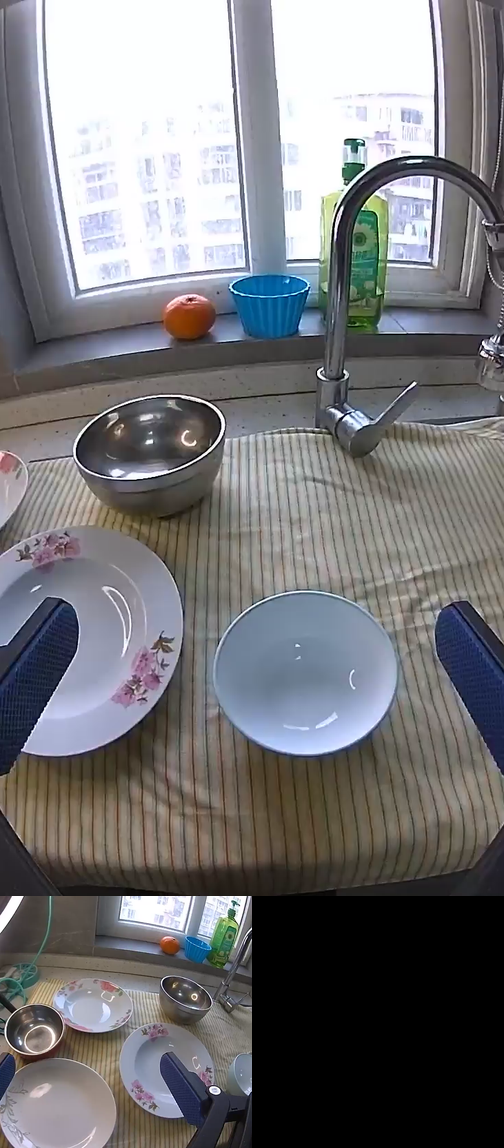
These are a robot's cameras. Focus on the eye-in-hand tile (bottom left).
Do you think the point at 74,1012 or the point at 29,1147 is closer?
the point at 29,1147

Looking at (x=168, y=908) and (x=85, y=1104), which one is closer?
(x=85, y=1104)

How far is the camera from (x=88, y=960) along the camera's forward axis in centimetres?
55.8

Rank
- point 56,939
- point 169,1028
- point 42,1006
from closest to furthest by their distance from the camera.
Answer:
point 42,1006 < point 169,1028 < point 56,939

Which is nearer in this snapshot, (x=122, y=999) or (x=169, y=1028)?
(x=169, y=1028)

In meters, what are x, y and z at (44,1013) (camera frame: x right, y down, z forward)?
(-0.157, -0.015, 0.311)

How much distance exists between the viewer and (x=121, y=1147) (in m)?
0.23

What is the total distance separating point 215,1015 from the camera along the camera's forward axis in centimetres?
49.1

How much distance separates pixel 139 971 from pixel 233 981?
18.02 inches

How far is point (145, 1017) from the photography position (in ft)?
1.40

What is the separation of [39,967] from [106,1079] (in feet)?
1.51

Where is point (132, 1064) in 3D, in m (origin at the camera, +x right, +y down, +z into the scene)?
(0.014, 0.076, 0.311)

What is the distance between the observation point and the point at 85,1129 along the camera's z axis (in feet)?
0.76

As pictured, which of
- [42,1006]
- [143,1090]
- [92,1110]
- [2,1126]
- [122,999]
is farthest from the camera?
[122,999]

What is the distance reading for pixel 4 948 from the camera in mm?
483

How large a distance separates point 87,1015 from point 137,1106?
22.2 centimetres

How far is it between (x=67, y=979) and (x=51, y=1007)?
24.6 centimetres

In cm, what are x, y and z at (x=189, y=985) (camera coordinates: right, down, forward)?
(18.2, -9.8, 46.4)

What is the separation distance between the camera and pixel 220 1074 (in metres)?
0.36

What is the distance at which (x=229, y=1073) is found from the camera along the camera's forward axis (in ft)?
1.05

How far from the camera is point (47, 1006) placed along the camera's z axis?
308 millimetres

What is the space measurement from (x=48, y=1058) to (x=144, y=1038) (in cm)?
18.9

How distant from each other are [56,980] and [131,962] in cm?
26.3
